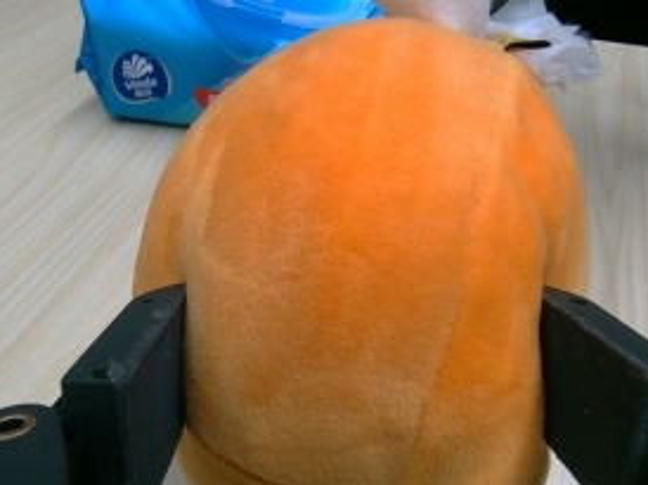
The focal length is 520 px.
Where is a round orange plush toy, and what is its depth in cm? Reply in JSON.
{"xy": [367, 218], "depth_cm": 7.3}
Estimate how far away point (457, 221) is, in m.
0.074
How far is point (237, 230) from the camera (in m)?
0.081
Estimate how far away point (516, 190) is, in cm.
8.1
